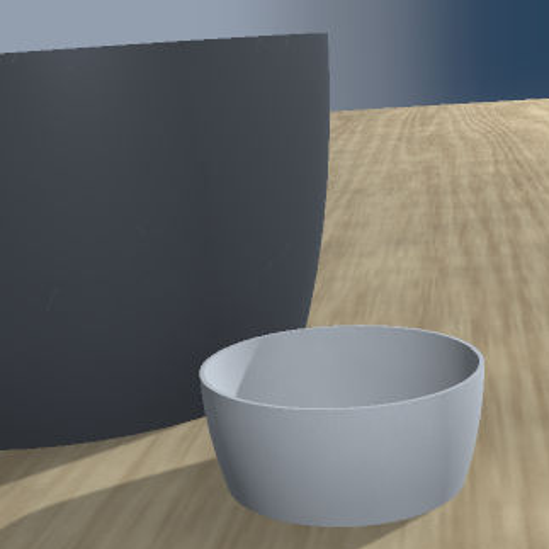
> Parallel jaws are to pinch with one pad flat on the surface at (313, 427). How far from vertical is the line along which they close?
87 deg
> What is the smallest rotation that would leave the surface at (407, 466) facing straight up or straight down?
81 deg
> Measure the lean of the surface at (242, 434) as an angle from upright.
5 deg
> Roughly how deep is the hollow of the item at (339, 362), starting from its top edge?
2.8 cm
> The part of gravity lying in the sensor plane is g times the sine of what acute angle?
78 deg
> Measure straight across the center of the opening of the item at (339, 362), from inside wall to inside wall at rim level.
7.4 cm
